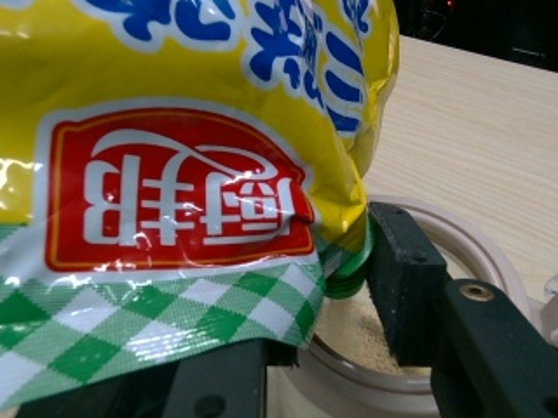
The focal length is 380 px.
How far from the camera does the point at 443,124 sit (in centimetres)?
35.8

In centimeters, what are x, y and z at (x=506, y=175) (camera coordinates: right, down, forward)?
(18.5, -2.8, 29.6)

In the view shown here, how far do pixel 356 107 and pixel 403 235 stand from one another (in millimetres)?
33

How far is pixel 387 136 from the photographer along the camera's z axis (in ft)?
1.135

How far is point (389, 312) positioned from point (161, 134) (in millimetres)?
59

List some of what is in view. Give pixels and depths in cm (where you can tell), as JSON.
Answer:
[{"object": "round beige pot", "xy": [478, 249]}, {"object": "green cap", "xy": [349, 265], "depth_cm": 9.1}]

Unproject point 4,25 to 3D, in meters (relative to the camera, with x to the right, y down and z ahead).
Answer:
(-0.035, -0.024, 0.051)

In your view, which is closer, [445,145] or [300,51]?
[300,51]

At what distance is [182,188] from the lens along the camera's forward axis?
0.212 feet

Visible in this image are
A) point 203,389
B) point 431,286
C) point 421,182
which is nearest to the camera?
point 203,389

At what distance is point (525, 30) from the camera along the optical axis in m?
1.666

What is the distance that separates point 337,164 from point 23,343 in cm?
5.9

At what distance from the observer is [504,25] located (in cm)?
149.8

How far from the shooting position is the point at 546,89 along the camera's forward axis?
0.405 meters

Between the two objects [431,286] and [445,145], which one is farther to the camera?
[445,145]

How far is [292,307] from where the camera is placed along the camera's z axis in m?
0.065

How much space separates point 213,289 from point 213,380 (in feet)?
0.049

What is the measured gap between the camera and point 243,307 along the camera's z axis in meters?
0.062
